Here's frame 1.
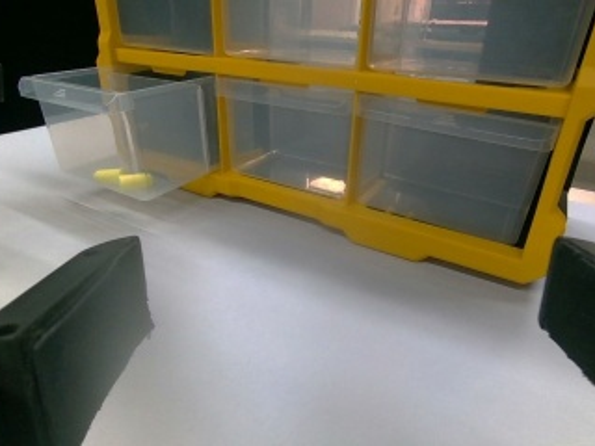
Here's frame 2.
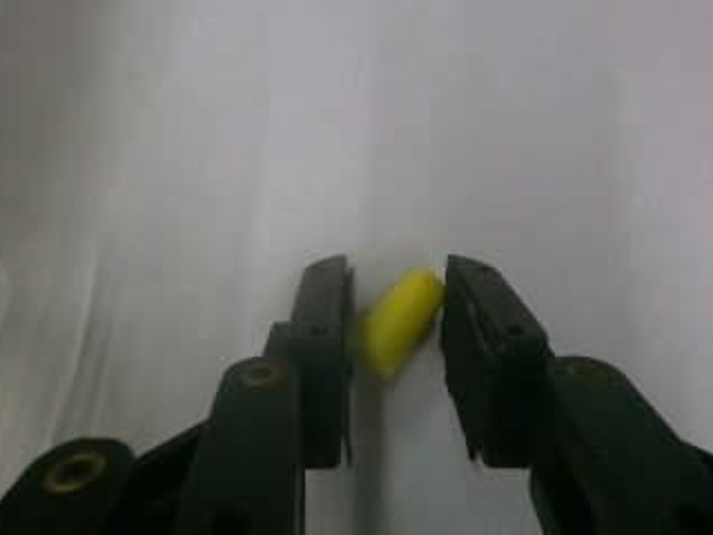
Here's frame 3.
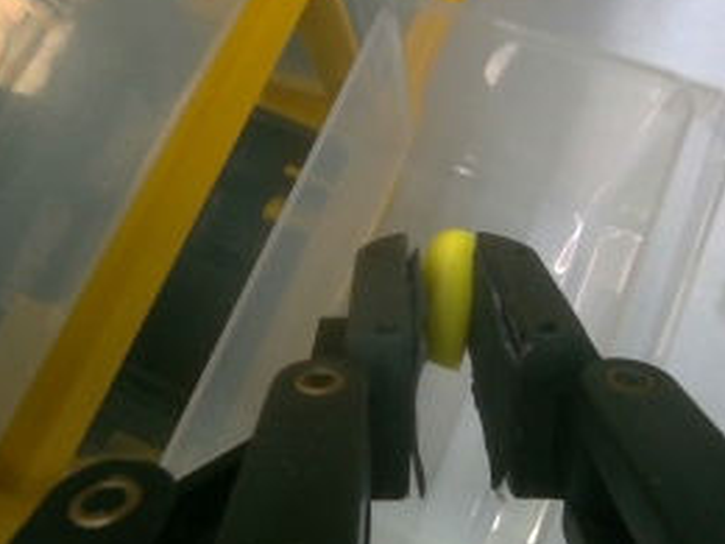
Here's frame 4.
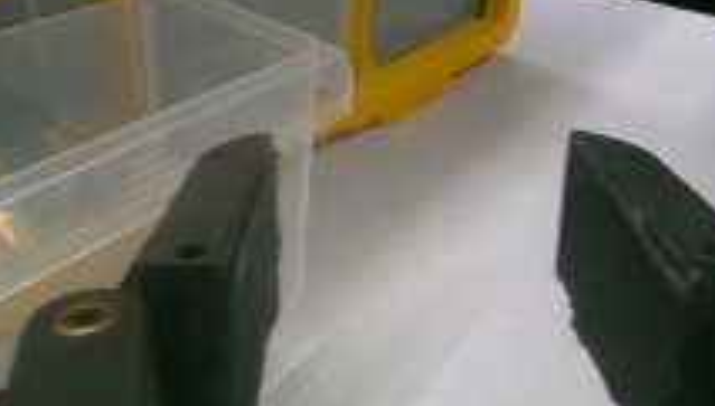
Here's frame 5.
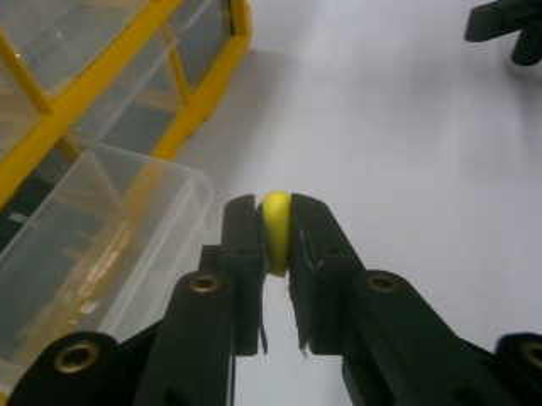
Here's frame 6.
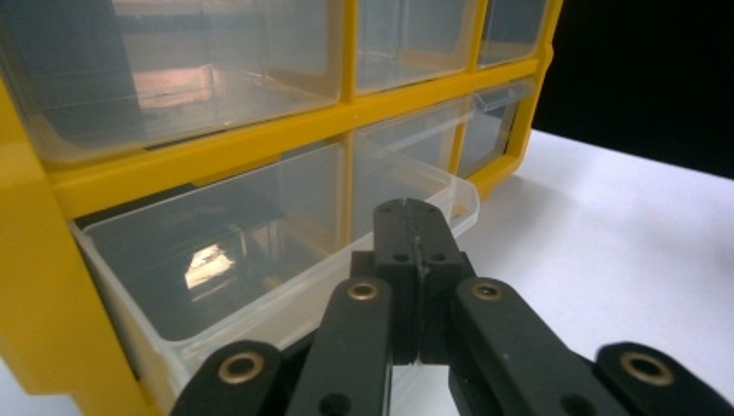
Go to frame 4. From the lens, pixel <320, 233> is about 27.9 centimetres away.
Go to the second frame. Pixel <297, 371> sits 7.0 centimetres from the camera.
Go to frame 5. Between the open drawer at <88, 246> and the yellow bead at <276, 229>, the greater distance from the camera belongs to the open drawer.
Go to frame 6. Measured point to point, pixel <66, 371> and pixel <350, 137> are 14.0 centimetres apart.
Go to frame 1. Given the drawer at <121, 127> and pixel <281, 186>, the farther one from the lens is pixel <281, 186>.
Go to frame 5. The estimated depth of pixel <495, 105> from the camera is 34.9 centimetres.
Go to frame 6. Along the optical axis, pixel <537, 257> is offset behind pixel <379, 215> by 16.9 centimetres.
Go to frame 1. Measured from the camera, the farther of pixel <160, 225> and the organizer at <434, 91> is pixel <160, 225>.
